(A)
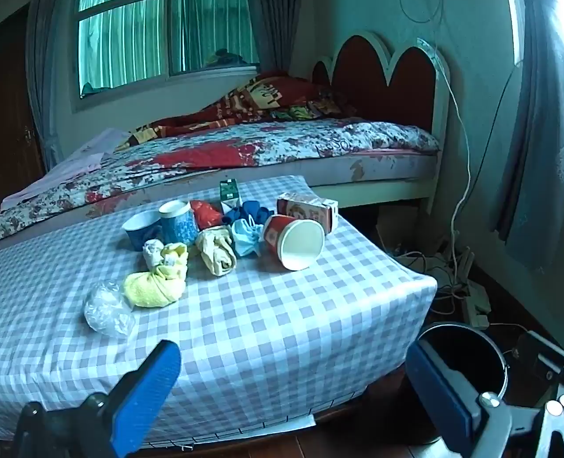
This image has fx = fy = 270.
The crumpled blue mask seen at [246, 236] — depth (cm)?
The camera is 41.9 centimeters from the crumpled blue mask seen at [246, 236].
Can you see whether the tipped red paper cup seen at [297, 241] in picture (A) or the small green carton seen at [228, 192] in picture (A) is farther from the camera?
The small green carton is deeper.
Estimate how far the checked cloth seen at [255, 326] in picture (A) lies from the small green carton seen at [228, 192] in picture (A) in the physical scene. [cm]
Somewhere around 31.1 centimeters.
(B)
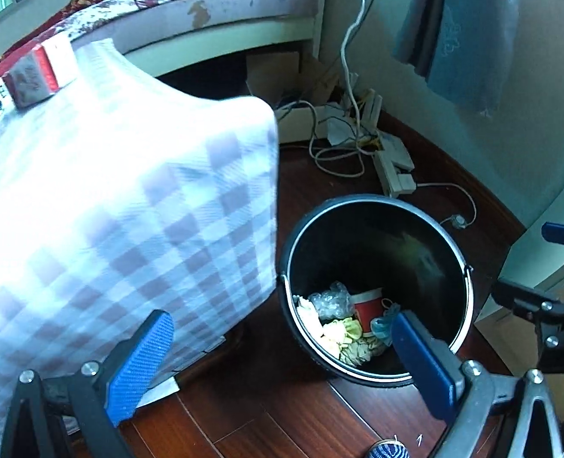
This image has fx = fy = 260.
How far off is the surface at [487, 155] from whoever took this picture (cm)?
I'd estimate 56.2 centimeters.
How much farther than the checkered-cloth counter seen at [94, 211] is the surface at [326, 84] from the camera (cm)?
63.4 centimeters behind.
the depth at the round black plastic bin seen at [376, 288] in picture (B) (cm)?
Maybe 44.6 centimeters.
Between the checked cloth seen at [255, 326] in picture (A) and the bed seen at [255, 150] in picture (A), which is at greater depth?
It would be the bed.
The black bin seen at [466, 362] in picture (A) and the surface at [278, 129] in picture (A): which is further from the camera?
The surface at [278, 129] in picture (A) is further away.
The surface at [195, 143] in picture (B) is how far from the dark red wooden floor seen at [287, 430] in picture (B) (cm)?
Looks like 46.9 centimeters.
